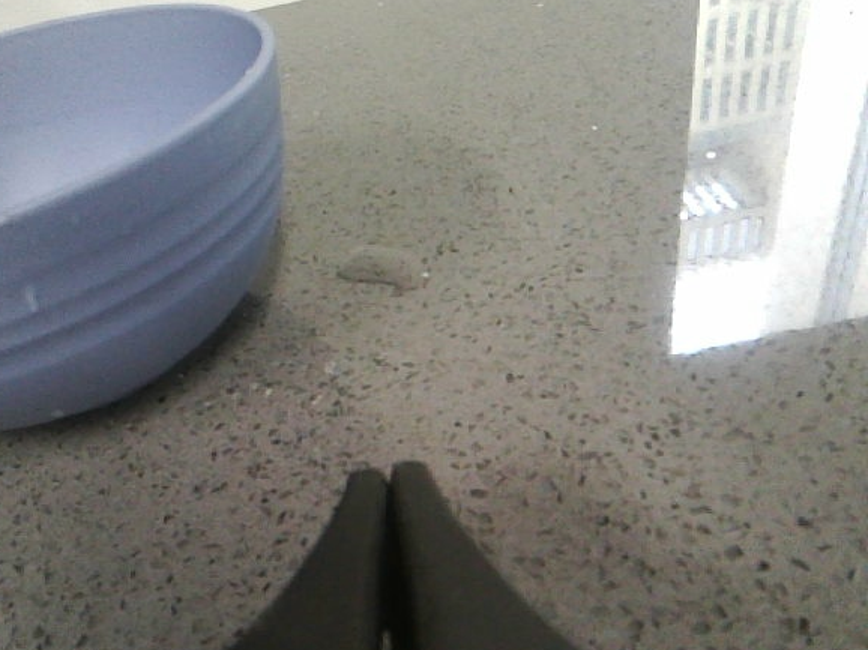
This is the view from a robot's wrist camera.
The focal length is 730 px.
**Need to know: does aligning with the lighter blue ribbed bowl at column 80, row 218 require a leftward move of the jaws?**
yes

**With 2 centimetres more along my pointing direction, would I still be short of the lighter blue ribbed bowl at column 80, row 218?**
yes

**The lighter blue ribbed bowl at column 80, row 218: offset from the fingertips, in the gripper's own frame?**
left by 5.6 centimetres, up by 4.2 centimetres and forward by 3.1 centimetres

